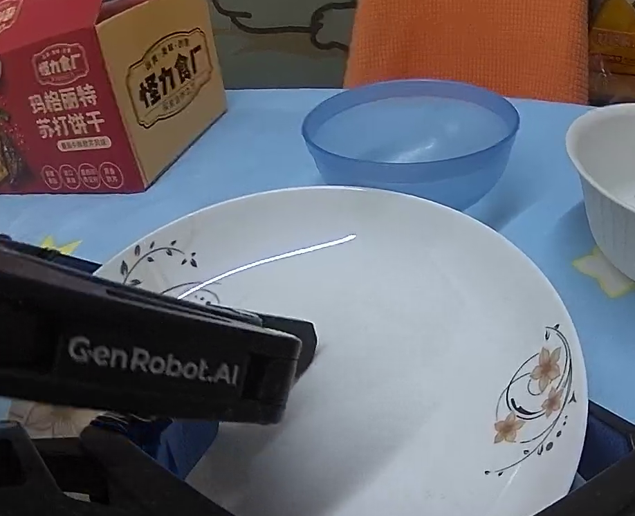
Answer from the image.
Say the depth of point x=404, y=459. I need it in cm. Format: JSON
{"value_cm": 13.0}
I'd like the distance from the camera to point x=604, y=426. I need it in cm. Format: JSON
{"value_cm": 9.1}
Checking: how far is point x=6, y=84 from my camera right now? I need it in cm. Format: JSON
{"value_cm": 28.2}
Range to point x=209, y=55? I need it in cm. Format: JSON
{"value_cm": 35.4}
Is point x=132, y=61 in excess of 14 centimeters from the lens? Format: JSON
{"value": true}
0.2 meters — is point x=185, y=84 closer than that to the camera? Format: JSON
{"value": false}
